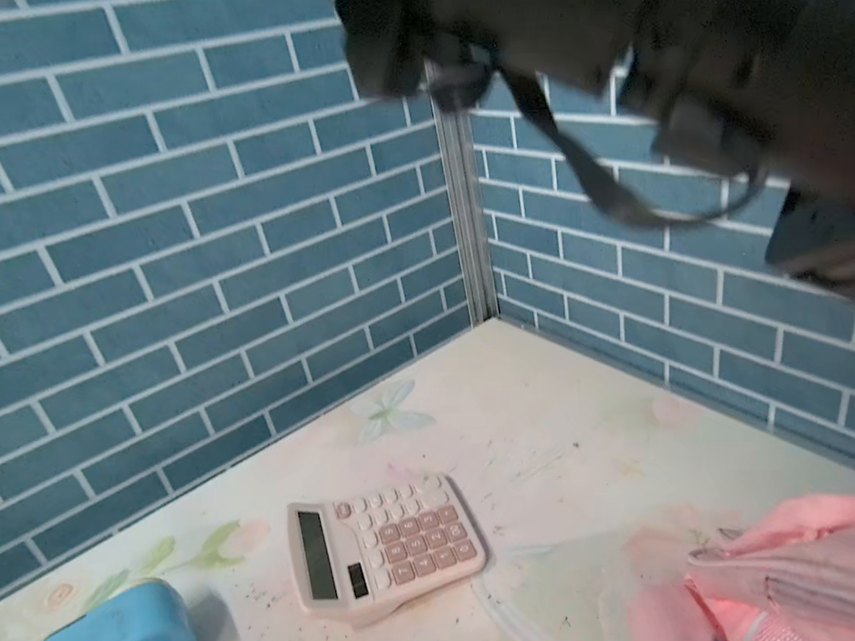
Suppose a toss meant for the blue crank sharpener hit the calculator instead. Did it go wide to the left or right of the target, as seen by the camera?
Right
Laying a cloth over one half of the frame, right or left, which half leaves the blue crank sharpener uncovered?
Right
